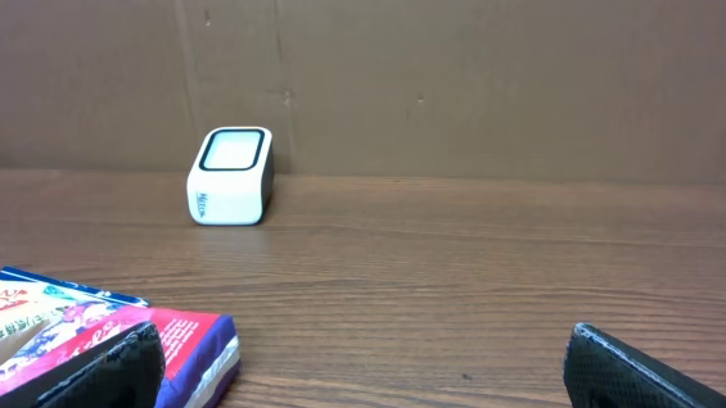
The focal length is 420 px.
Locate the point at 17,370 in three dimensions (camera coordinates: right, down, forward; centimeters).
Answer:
(-20.6, 9.9, 24.8)

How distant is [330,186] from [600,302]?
36.4cm

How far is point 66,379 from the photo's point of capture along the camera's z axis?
0.220 feet

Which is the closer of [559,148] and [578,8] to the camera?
[578,8]

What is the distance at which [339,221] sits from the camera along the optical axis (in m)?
0.515

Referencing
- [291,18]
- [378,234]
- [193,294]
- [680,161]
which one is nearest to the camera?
[193,294]

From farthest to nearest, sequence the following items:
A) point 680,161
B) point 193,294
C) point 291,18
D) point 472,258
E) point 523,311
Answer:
point 680,161
point 291,18
point 472,258
point 193,294
point 523,311

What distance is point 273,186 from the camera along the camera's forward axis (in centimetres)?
60.8

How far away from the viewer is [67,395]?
0.218 feet

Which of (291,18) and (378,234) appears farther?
(291,18)

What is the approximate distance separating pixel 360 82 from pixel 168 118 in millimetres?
300

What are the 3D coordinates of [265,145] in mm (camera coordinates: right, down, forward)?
(-125, -75, 532)

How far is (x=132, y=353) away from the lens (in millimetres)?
84

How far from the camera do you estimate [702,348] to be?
0.328 meters

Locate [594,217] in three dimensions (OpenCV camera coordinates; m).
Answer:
(0.285, 0.016, 0.513)

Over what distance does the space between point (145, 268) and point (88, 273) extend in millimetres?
57

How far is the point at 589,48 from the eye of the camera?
20.96 inches

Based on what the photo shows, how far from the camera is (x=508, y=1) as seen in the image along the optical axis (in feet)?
1.698

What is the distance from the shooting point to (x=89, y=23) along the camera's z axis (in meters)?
0.578

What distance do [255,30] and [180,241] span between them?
0.301 metres

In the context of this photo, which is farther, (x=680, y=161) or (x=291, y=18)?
(x=680, y=161)

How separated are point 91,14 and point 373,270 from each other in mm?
535

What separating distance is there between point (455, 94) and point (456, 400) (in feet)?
1.349
